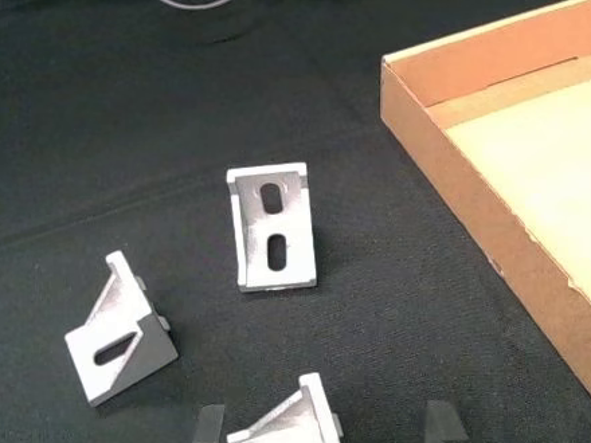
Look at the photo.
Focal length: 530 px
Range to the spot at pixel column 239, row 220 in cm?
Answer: 23.8 centimeters
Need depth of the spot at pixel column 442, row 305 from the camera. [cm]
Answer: 23.2 centimeters
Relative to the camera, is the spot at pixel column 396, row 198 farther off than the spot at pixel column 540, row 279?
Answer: yep
